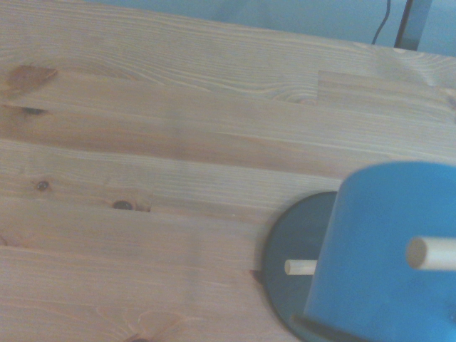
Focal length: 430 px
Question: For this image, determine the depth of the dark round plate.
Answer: ~16.7 inches

